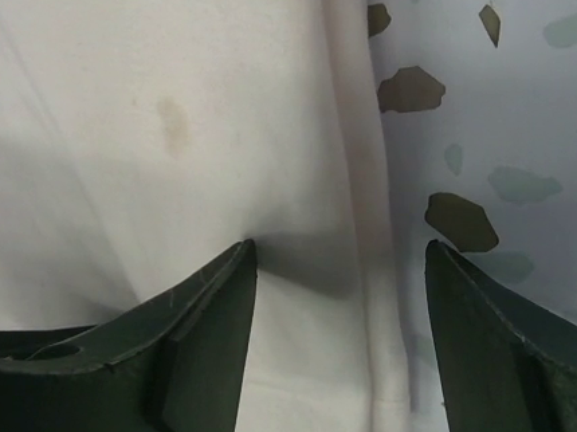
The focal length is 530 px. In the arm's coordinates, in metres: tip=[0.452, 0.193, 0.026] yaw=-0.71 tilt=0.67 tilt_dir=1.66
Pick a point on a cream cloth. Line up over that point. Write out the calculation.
Cream cloth: pixel (138, 79)
Going straight down, the gripper lands at: (339, 252)
Offset right in the picture: about -0.063 m
Offset up in the picture: about 0.043 m
Picture right, in the arm's axes = (cos(yaw), sin(yaw)) = (cos(-0.71), sin(-0.71)) = (0.758, -0.652)
Picture up, in the arm's axes = (-sin(yaw), cos(yaw)) = (0.652, 0.758)
Move = offset right * picture right + offset up * picture up = -0.063 * (0.758, -0.652) + 0.043 * (0.652, 0.758) = (-0.020, 0.074) m
New position = tip + move = (0.452, 0.193) + (-0.020, 0.074) = (0.432, 0.267) m
Distance to move = sqrt((-0.020)^2 + 0.074^2) = 0.077 m
Lined up before the move (within 0.02 m)? 0.077 >= 0.02, so no
